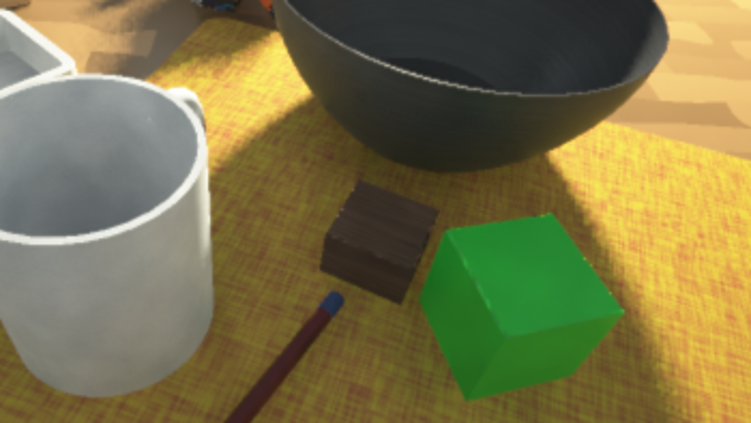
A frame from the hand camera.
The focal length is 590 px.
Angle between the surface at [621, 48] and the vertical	20 degrees
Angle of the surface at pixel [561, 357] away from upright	0 degrees
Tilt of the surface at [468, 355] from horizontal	90 degrees
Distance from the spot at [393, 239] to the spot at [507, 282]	65 mm
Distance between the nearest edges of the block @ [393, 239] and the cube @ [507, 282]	7 mm
